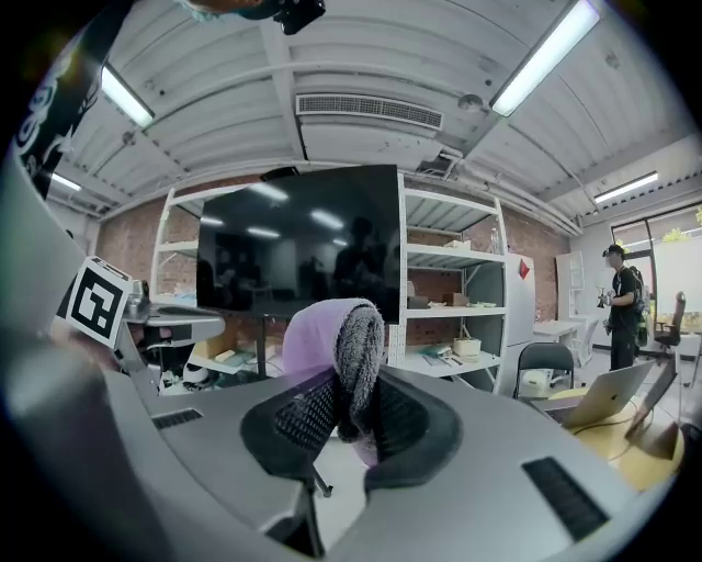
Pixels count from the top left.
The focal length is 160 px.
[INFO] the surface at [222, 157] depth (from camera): 1.58m
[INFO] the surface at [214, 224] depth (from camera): 0.82m
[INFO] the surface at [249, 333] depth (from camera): 1.58m
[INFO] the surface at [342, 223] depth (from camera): 0.69m
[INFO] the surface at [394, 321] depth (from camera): 0.65m
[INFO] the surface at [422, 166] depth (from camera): 1.65m
